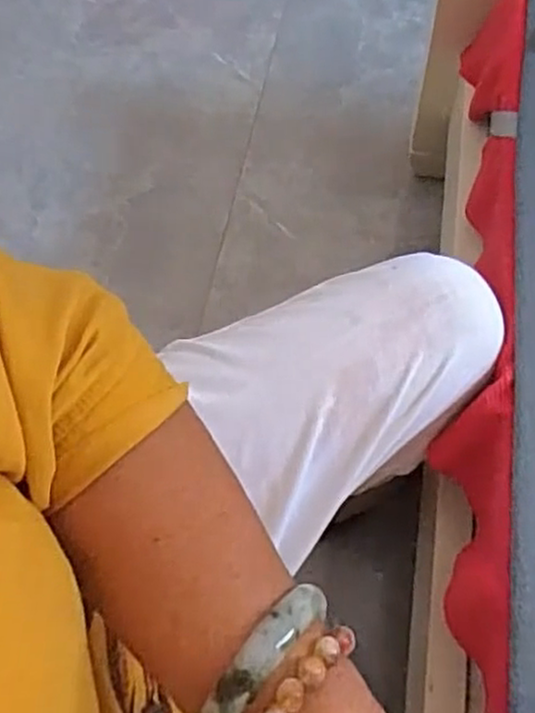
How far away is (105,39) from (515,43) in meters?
0.842

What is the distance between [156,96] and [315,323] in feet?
2.576

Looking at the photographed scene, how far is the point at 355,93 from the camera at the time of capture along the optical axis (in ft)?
3.643

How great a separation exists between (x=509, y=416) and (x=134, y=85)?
2.929 feet

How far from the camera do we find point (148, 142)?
1.063m

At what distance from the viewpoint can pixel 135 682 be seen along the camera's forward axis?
1.199 feet

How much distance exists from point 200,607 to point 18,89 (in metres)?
1.103

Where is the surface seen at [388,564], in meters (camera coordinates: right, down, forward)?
(0.129, 0.209, 0.774)

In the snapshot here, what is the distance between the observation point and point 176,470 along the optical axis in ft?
0.968

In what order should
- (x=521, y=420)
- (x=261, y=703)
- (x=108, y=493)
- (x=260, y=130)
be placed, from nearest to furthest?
(x=261, y=703)
(x=108, y=493)
(x=521, y=420)
(x=260, y=130)

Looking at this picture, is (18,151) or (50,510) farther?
(18,151)

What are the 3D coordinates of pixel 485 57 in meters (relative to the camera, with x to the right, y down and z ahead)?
(0.224, -0.307, 0.657)

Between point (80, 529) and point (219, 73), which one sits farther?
point (219, 73)

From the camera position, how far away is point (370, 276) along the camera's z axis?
47.5cm

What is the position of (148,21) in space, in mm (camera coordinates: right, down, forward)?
(-221, -617, 1195)

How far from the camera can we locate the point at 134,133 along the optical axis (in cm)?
107.6

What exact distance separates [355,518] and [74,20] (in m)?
0.999

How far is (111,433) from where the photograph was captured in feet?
0.970

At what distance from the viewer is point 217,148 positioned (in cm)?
104.5

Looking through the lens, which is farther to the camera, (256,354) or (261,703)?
(256,354)

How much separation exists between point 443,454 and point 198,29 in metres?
0.968

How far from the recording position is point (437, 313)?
1.476 ft

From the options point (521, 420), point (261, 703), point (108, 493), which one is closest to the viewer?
point (261, 703)
